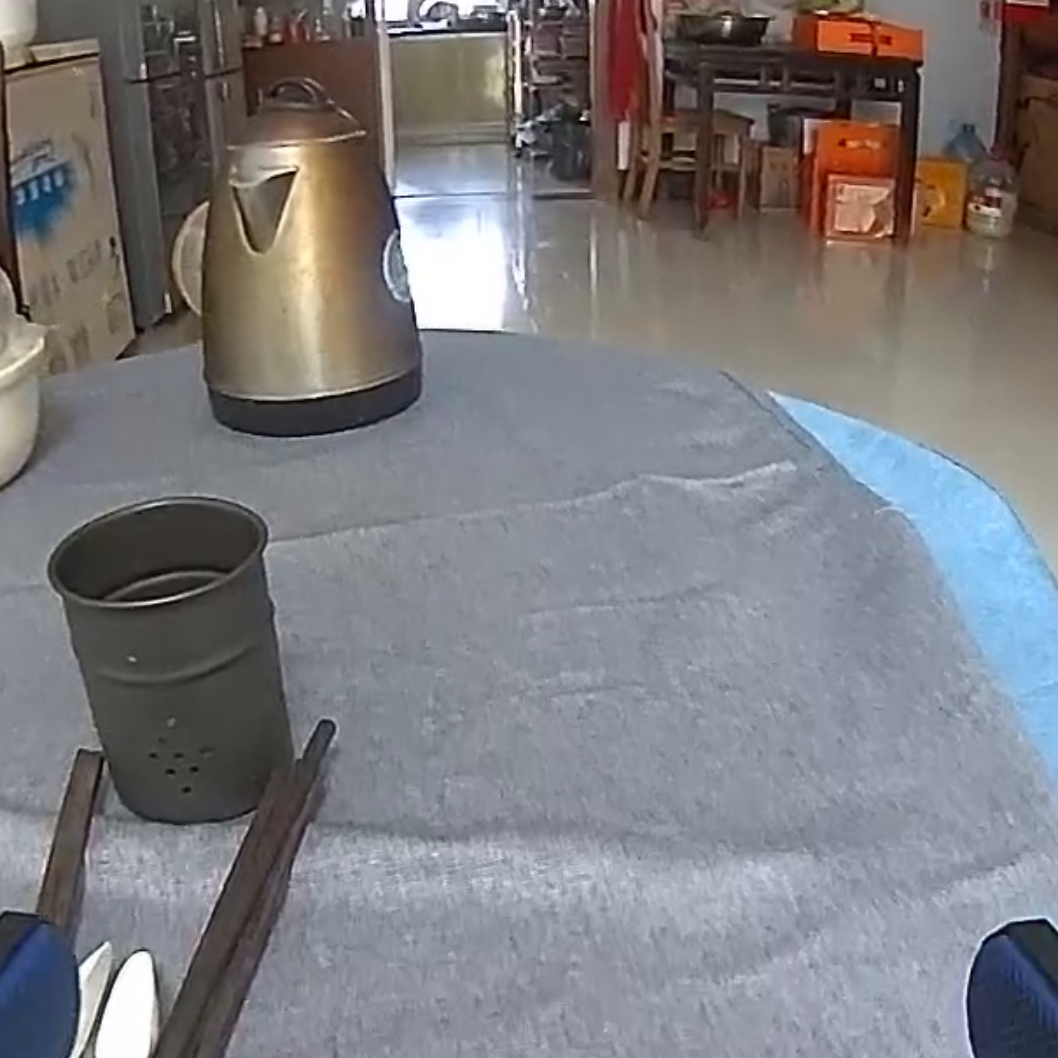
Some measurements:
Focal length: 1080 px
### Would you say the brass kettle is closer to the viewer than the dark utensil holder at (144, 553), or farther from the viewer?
Farther

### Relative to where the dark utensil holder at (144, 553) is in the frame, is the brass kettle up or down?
Up

